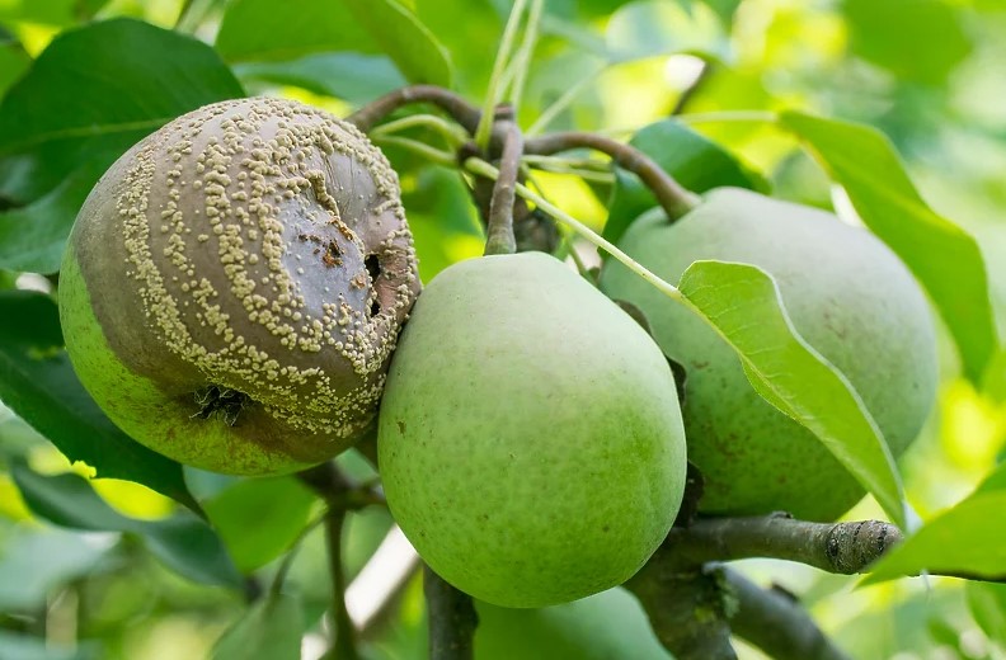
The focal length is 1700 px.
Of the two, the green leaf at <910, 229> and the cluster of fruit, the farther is the green leaf.
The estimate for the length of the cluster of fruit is 156 mm.
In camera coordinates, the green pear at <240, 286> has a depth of 298 mm.
